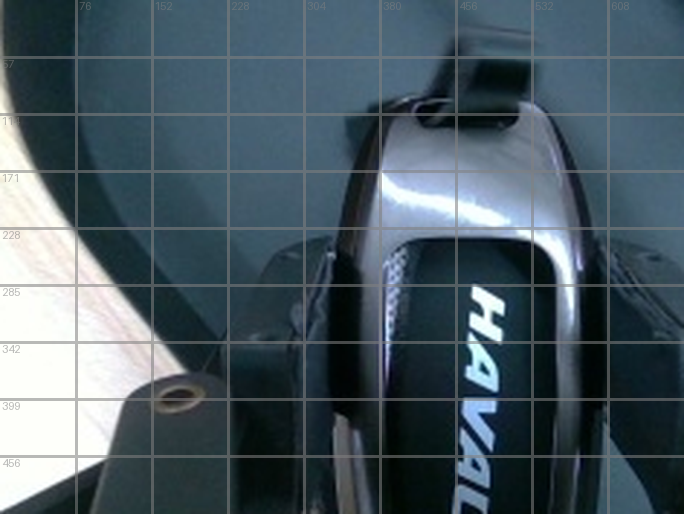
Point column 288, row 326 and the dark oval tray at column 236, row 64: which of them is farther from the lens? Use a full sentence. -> Of the two, point column 288, row 326 and the dark oval tray at column 236, row 64, the farther is the dark oval tray at column 236, row 64.
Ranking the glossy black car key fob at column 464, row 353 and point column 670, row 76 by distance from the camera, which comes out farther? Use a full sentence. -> As for the glossy black car key fob at column 464, row 353 and point column 670, row 76, the farther away is point column 670, row 76.
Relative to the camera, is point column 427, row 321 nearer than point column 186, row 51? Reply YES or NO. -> YES
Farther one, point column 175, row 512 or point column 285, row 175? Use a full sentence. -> Between point column 175, row 512 and point column 285, row 175, the greater distance from the camera belongs to point column 285, row 175.
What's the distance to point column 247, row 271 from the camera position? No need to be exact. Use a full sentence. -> From where the picture was taken, point column 247, row 271 is about 16 centimetres away.
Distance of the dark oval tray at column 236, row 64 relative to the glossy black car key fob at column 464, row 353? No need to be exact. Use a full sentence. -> Measured in 3D, the distance from the glossy black car key fob at column 464, row 353 to the dark oval tray at column 236, row 64 is 11 centimetres.
